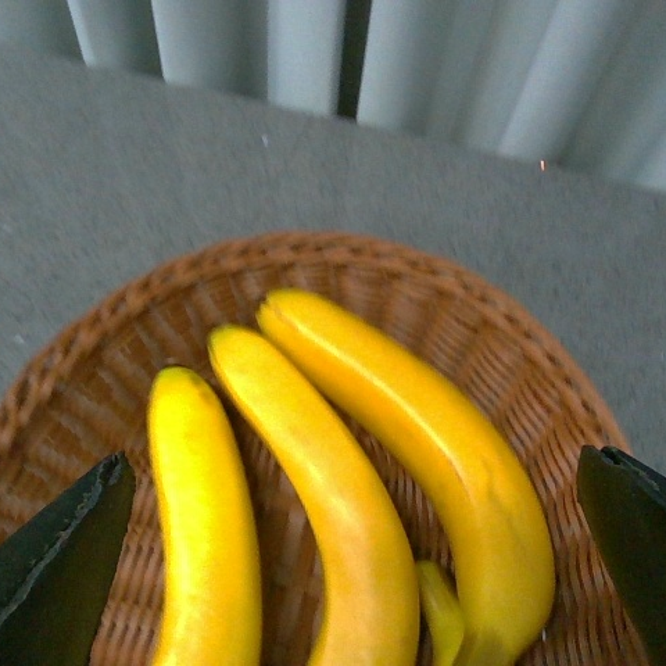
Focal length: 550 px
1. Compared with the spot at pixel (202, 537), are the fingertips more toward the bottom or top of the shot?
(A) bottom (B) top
B
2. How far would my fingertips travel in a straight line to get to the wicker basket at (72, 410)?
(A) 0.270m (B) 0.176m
B
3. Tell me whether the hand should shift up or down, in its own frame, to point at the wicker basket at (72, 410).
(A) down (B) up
A
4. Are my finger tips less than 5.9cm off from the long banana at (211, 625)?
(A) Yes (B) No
B
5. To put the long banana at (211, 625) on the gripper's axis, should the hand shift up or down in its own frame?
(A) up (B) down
B
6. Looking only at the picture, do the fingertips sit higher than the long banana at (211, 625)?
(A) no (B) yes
B
